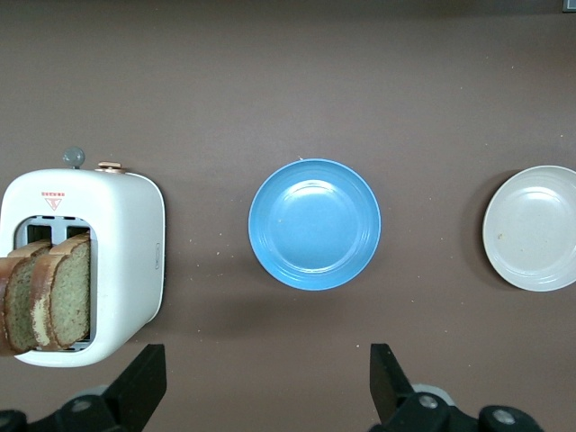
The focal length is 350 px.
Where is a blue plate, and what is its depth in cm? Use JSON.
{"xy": [315, 224], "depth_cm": 54.2}
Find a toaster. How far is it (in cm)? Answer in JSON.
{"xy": [55, 204], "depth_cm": 37.1}
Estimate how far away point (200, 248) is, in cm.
54.4
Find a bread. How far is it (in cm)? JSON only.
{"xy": [60, 274], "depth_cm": 33.2}
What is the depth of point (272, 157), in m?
0.538
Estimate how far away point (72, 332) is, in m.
0.358
